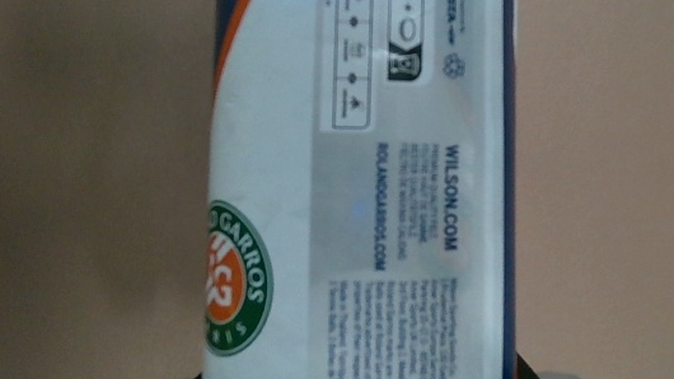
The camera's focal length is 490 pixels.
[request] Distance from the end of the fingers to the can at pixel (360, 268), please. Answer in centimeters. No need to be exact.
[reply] 9
